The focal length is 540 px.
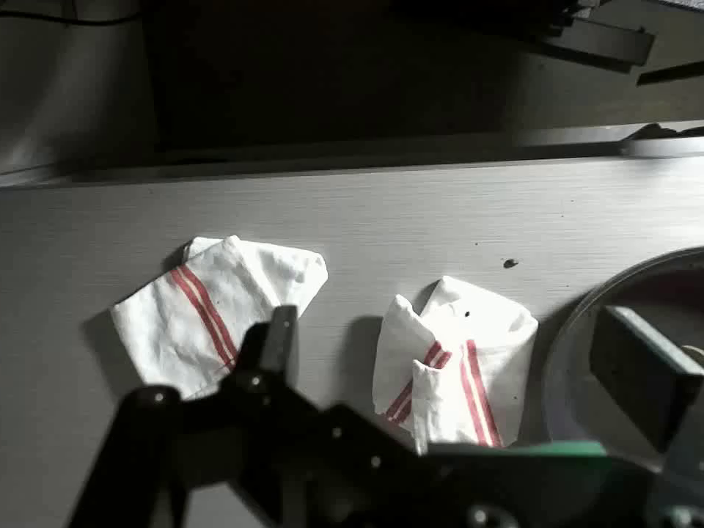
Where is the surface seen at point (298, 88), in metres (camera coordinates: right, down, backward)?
(-0.140, -0.461, -1.411)

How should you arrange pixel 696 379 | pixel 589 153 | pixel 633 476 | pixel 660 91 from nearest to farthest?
pixel 633 476 < pixel 696 379 < pixel 589 153 < pixel 660 91

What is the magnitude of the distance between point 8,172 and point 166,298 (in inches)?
20.03

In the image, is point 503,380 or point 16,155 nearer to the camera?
point 503,380

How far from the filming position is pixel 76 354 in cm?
69.7

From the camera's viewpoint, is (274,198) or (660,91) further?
(660,91)

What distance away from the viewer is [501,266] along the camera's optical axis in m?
0.595

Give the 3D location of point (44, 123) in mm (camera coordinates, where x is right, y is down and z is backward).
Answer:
(-587, -268, -1018)

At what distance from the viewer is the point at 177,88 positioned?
1441mm

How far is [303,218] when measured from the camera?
0.610 metres

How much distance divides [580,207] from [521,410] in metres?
0.233

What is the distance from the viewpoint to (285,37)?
1.379 meters

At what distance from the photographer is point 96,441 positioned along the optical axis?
731 millimetres

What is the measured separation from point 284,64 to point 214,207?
2.954ft

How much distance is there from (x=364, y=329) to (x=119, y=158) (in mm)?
884

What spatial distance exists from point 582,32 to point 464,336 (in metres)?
0.902

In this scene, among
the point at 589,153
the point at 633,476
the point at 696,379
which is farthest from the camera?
the point at 589,153

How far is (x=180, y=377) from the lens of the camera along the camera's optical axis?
66.9 cm

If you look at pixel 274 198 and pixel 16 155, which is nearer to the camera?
pixel 274 198

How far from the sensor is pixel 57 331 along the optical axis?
692mm

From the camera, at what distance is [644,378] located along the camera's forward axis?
0.136 metres

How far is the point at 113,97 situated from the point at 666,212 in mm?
1150

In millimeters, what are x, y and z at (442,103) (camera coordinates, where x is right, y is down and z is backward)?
(232, -413, -1386)
